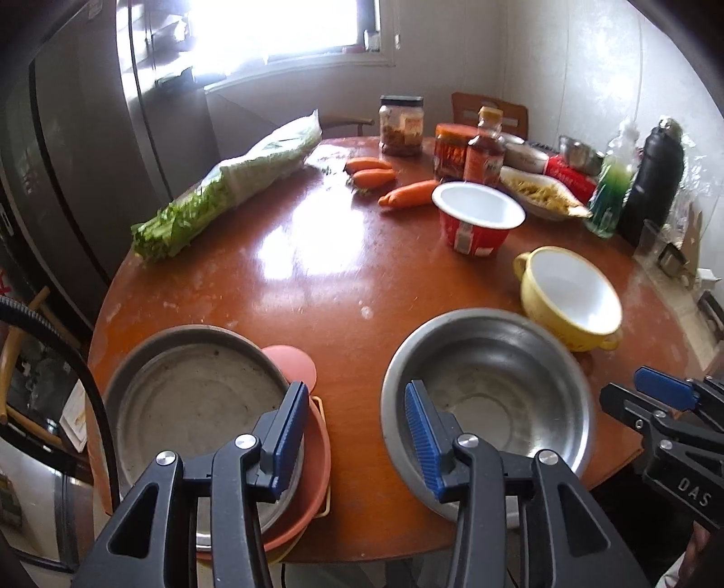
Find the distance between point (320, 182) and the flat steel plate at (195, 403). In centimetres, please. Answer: 41.2cm
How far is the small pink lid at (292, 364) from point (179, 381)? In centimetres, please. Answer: 8.1cm
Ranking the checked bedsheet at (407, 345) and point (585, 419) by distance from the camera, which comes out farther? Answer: not in this picture
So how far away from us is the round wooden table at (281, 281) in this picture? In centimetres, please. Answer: 27.7cm
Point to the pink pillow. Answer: not in frame
